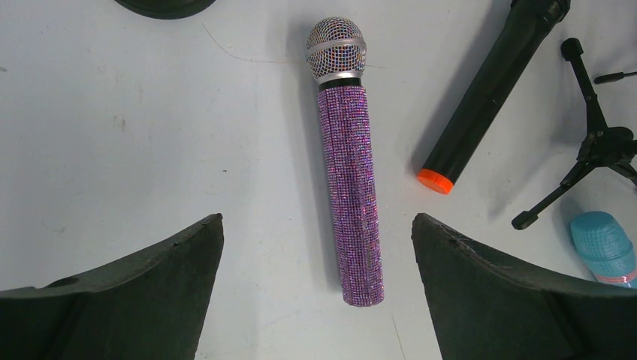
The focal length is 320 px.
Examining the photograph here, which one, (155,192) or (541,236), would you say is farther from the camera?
(541,236)

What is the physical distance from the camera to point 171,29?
26.4 cm

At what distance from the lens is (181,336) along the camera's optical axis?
4.07 inches

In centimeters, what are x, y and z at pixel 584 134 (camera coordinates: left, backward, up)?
(-29.7, -36.0, 5.2)

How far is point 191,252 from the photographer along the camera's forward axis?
11.1cm

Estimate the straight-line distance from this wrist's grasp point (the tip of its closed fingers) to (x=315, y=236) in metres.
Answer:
0.15

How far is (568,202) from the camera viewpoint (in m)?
0.36

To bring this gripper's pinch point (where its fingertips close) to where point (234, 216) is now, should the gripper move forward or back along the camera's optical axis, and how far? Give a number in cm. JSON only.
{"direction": "forward", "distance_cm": 12.7}

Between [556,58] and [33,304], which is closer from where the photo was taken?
[33,304]

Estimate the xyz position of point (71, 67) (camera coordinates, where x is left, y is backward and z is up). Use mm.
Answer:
(193, -248, 87)

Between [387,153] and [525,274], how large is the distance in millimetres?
235

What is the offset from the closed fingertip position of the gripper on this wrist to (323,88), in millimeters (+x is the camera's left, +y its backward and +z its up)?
(-4, -111, 93)

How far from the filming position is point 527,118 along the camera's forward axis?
34.2 cm

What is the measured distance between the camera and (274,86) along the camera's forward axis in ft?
0.93

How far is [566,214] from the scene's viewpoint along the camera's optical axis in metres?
0.35

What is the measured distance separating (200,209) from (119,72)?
12.7 cm

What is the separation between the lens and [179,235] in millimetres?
113

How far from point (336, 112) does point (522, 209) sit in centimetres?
23.6

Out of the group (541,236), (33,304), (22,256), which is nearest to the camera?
(33,304)

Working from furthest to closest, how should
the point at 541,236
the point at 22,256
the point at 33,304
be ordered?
1. the point at 541,236
2. the point at 22,256
3. the point at 33,304

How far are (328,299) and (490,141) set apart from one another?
22.8cm

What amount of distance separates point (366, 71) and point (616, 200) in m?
0.33

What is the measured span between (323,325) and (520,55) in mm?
309

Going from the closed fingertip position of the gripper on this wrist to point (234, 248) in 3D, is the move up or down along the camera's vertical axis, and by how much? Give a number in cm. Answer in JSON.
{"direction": "down", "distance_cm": 4.0}

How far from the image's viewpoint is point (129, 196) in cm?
25.8

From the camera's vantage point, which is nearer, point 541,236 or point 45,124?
point 45,124

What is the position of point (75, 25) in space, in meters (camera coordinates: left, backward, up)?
(0.190, -0.248, 0.121)
